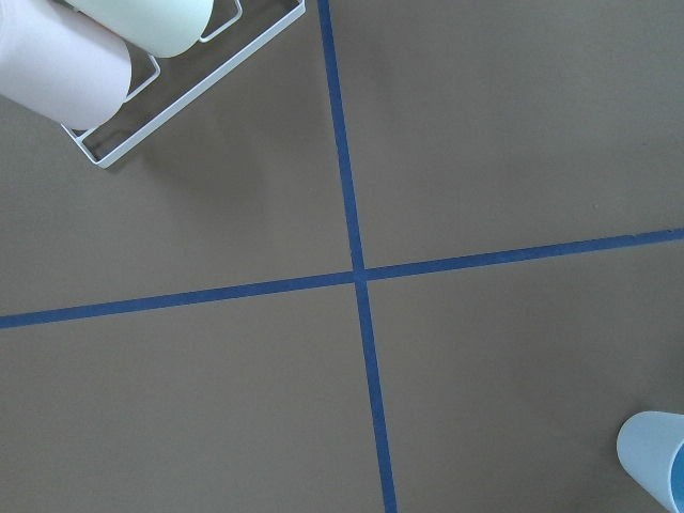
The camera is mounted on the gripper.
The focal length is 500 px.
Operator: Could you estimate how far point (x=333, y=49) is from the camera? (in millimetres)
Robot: 432
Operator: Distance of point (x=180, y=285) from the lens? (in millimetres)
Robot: 418
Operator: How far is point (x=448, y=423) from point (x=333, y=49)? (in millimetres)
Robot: 332
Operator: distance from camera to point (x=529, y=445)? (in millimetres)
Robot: 408
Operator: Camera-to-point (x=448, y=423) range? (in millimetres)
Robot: 409
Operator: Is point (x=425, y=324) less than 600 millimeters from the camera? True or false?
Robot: true
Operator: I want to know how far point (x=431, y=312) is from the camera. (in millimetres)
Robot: 416
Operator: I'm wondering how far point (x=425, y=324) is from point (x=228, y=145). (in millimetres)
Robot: 226
